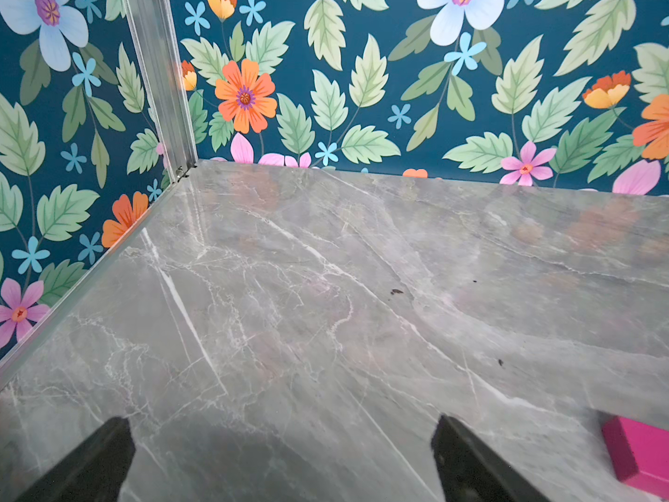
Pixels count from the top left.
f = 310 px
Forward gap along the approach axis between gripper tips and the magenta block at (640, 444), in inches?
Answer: Approx. 1.6 inches.
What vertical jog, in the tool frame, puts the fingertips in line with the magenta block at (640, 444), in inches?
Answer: You'd move 2.6 inches down.
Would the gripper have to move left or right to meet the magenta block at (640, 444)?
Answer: I'd say right.
